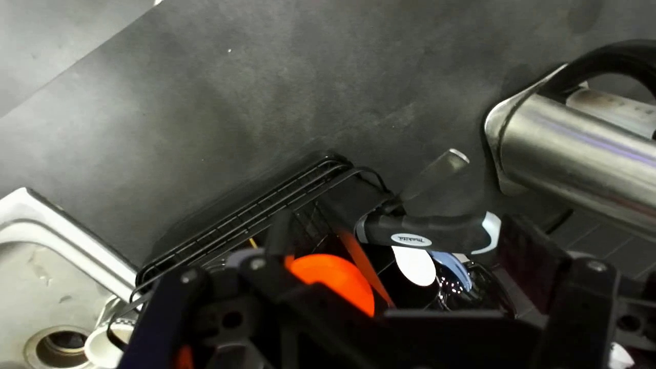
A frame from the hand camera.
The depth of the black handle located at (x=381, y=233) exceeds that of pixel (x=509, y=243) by 19.9 centimetres.
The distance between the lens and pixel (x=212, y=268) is 42.8 centimetres.
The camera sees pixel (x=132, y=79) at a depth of 38.8 centimetres.
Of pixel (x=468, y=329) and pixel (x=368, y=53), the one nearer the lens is pixel (x=468, y=329).
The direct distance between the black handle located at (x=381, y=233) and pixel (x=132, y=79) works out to 29.8 centimetres.
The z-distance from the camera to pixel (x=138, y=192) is 43.9 centimetres.
